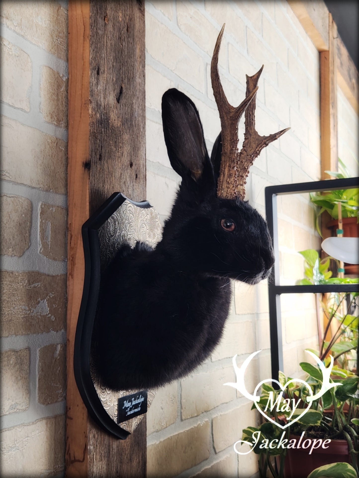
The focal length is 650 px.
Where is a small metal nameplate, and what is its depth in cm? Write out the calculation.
Position in the image: (131, 406)
Endpoints: (117, 418), (146, 393)
Size in pixels = sqrt((146 - 117)^2 + (418 - 393)^2) = 38 px
Actual size: about 4.2 cm
Distance = focal length * actual size / size in pixels = 650 * 4.2 / 38 = 71.8 cm
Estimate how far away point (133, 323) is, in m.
0.68
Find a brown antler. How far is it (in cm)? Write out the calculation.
Position in the image: (229, 132)
Endpoints: (225, 25), (241, 198)
Size in pixels = sqrt((241 - 225)^2 + (198 - 25)^2) = 174 px
Actual size: about 19.0 cm
Distance = focal length * actual size / size in pixels = 650 * 19.0 / 174 = 71.0 cm
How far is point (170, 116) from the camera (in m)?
0.71
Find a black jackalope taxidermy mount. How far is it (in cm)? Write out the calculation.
Position in the image: (187, 252)
Endpoints: (139, 387), (259, 71)
Size in pixels = sqrt((259 - 139)^2 + (387 - 71)^2) = 338 px
Actual size: about 36.1 cm
Distance = focal length * actual size / size in pixels = 650 * 36.1 / 338 = 69.4 cm
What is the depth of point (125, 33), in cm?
75.6
